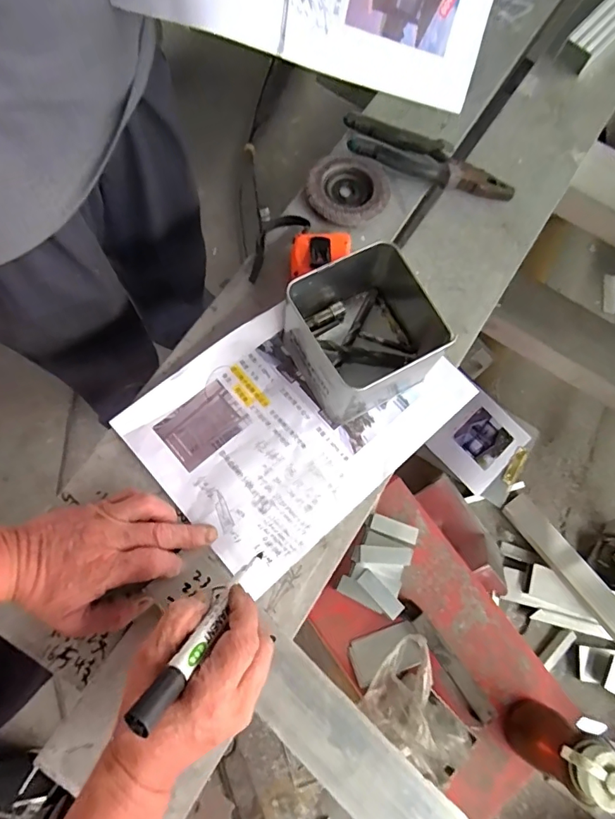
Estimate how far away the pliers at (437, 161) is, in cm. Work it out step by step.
Edges: (344, 124), (513, 195)
Real size parallel to the image plane ~ 21.5 cm
Size in the image = sqrt((513 - 344)**2 + (195 - 124)**2) = 183 px
Focal length ~ 480 px
Distance = focal length * real size / size in the image = 480 * 21.5 / 183 = 56.4 cm
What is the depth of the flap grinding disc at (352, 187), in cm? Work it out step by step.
Edges: (303, 190), (390, 190)
Real size parallel to the image plane ~ 9.9 cm
Size in the image = 390 - 303 = 87 px
Distance = focal length * real size / size in the image = 480 * 9.9 / 87 = 54.6 cm
